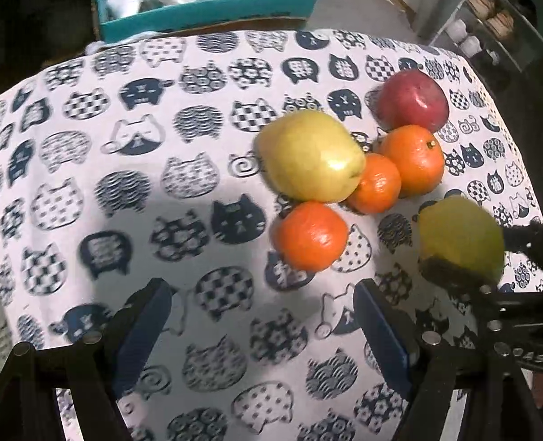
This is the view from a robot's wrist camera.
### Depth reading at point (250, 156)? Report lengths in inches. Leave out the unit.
8.5

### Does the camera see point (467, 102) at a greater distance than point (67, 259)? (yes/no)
yes

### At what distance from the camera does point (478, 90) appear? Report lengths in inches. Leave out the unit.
11.9

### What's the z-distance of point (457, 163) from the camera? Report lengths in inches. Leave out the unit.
10.8

